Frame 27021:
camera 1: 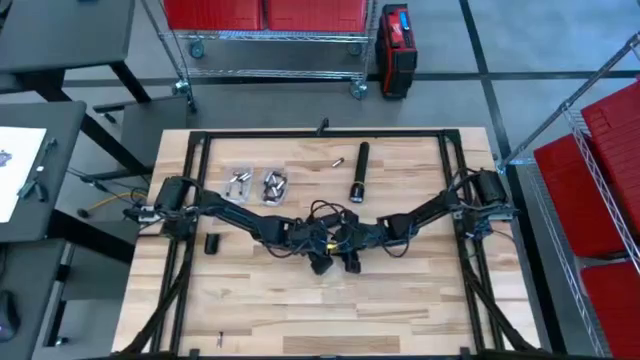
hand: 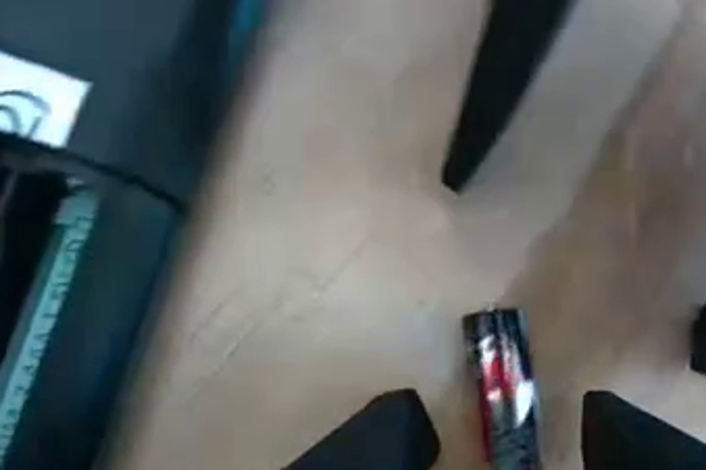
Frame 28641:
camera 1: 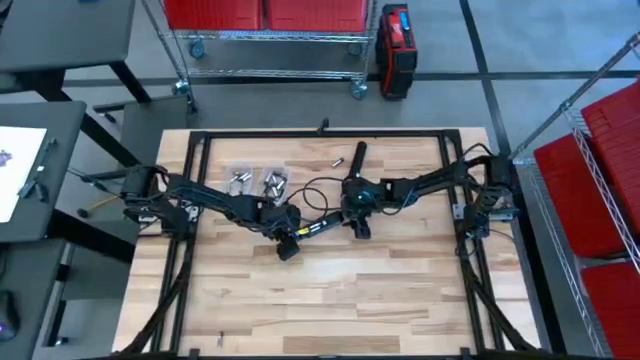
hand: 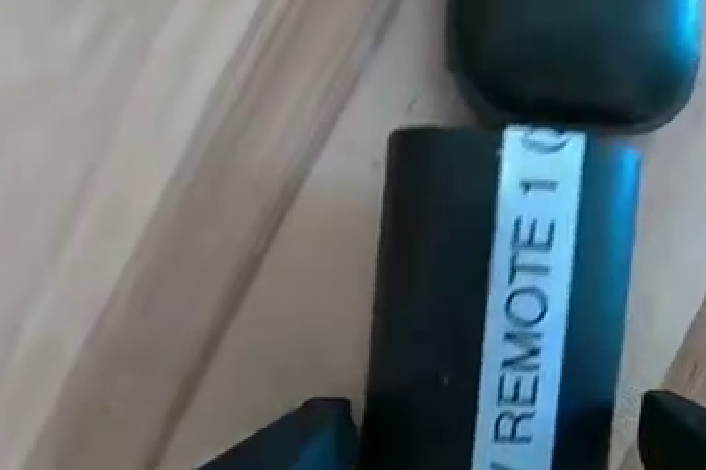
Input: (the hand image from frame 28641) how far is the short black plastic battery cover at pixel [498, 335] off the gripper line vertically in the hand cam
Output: Up by 2.0 centimeters
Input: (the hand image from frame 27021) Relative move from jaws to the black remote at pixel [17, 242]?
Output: Left by 6.0 centimeters, up by 3.5 centimeters, back by 1.9 centimeters
